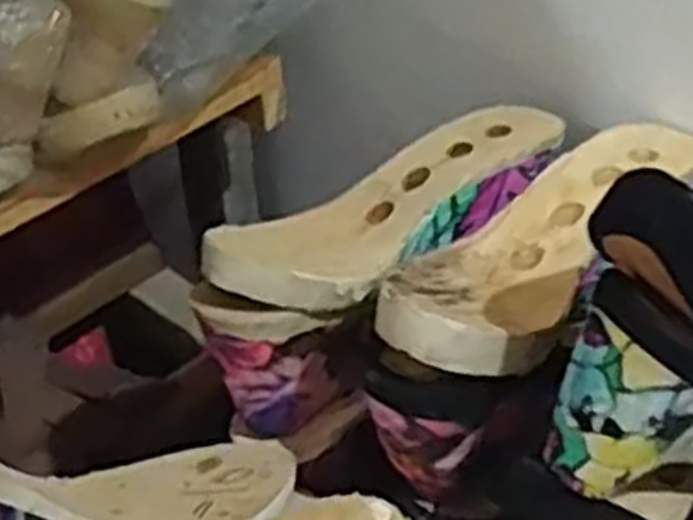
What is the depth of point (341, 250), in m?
0.57
